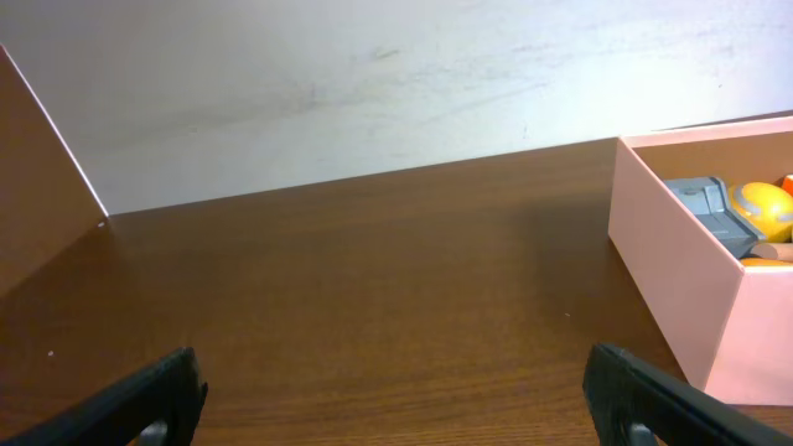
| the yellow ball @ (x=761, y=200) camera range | 0.31m. |
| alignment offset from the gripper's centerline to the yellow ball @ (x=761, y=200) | 0.28m to the right; 0.05m down. |
